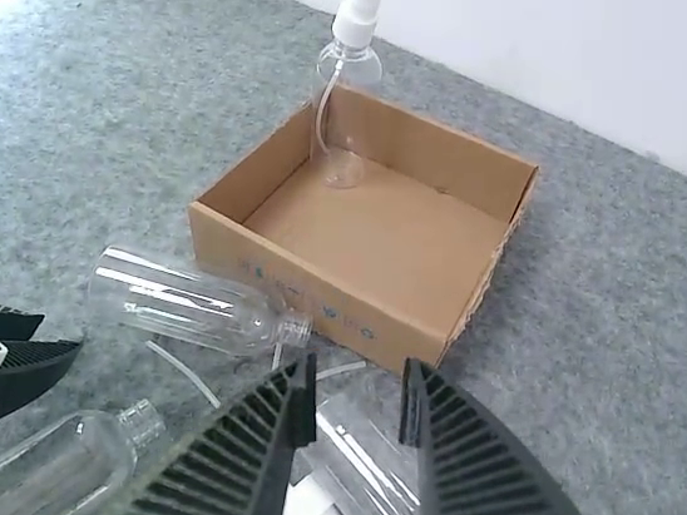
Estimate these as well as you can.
Distance (the spot at pixel <542, 420>, the box at <374, 229>) ... 7 in
point-to-point distance the spot at pixel <29, 167>–the spot at pixel <678, 474> ... 18 in
camera-to-spot at pixel <542, 420> distance ... 13 in
estimated depth of the box at <374, 229> ... 16 in
more distant of the spot at pixel <29, 167> / the spot at pixel <678, 474> ... The spot at pixel <29, 167>
the spot at pixel <230, 147> z distance from camera ... 17 in
the spot at pixel <668, 34> depth ... 17 in
